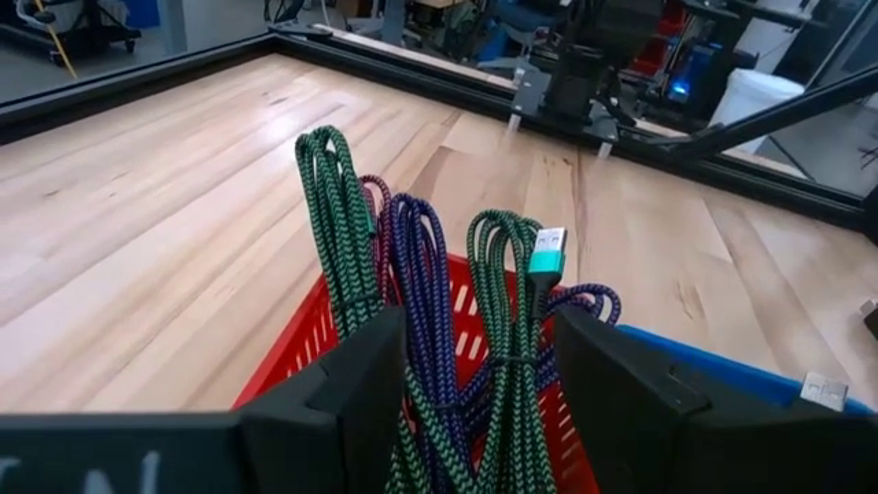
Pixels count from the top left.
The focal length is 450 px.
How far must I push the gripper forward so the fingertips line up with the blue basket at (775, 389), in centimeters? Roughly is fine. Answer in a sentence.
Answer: Along the gripper's pointing direction, the blue basket at (775, 389) lies ahead of the fingertips by 5 cm.
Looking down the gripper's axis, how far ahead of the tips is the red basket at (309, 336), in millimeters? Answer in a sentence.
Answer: Looking down the gripper's axis, the fingertips are behind the red basket at (309, 336) by 47 mm.
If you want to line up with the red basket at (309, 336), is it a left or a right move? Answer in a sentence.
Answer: The red basket at (309, 336) is positioned to the gripper's left.
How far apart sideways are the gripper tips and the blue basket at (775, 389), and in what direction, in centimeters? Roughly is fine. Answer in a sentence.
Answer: The off-center distance of the blue basket at (775, 389) from the gripper centerline is 13 cm right.
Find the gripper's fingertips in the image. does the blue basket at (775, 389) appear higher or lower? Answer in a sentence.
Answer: In the image, the blue basket at (775, 389) appears lower than the gripper's fingertips.
